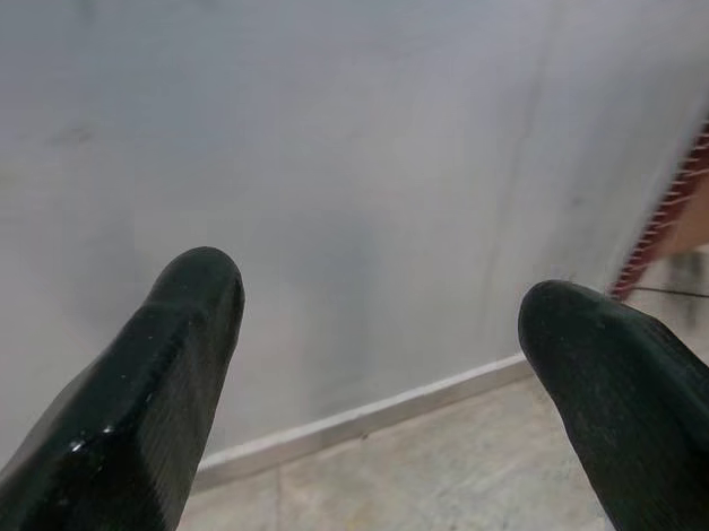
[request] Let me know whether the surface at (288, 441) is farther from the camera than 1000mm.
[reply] No.
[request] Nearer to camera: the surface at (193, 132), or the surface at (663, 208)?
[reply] The nearer one is the surface at (193, 132).
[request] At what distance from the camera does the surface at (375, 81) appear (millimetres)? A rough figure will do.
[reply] 467mm from the camera.
